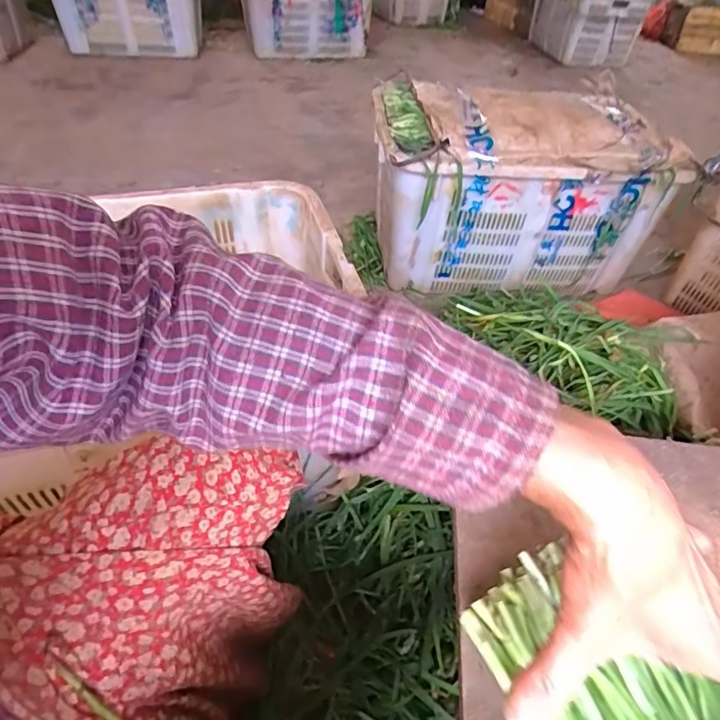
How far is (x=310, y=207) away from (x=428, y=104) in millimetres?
522

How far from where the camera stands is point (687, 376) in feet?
2.56

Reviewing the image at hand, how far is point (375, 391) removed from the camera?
8.15 inches

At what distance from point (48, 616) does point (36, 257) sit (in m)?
0.28

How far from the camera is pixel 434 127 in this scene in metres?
1.01

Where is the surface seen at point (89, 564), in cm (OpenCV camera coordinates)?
(-18.8, 14.2, 34.2)

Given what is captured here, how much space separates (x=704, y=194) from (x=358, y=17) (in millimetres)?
1935

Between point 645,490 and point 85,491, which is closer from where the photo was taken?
point 645,490

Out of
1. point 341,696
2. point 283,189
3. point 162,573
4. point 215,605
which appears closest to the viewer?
point 162,573

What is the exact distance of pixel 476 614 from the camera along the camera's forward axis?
317 mm

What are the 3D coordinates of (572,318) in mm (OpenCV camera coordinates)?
(365, -72, 850)

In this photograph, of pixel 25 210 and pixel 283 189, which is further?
pixel 283 189

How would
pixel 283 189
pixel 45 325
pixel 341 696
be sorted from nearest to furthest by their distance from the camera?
pixel 45 325
pixel 341 696
pixel 283 189

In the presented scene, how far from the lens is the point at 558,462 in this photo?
0.624ft

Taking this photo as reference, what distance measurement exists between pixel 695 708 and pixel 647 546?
118 millimetres

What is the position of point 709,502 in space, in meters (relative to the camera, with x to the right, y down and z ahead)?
(0.306, 0.125, 0.433)

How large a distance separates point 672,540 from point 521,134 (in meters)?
1.00

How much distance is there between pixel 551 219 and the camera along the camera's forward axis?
42.35 inches

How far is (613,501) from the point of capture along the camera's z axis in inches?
7.43

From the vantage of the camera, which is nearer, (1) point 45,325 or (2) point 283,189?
(1) point 45,325

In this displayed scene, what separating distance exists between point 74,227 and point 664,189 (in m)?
1.18

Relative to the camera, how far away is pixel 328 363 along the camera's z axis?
0.698ft

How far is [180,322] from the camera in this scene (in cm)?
21.1
